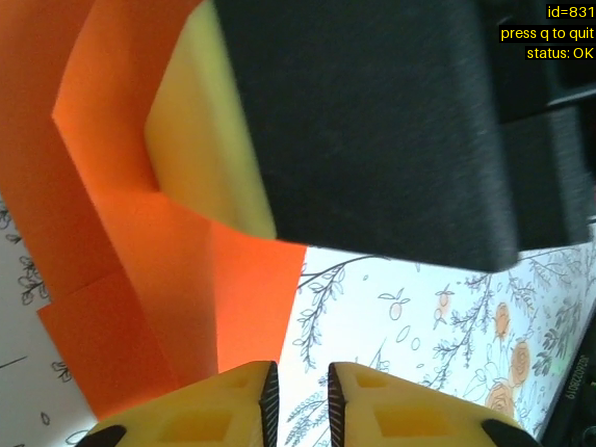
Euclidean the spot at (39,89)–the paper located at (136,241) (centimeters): 4.3
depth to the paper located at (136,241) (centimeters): 9.2
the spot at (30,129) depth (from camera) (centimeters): 9.4
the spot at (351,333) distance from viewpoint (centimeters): 16.6
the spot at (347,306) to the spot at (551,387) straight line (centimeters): 22.7
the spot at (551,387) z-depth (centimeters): 29.4
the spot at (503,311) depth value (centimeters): 25.1
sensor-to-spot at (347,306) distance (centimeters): 16.6
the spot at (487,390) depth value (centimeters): 23.3
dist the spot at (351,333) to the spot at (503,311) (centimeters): 13.7
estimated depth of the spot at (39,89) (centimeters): 9.4
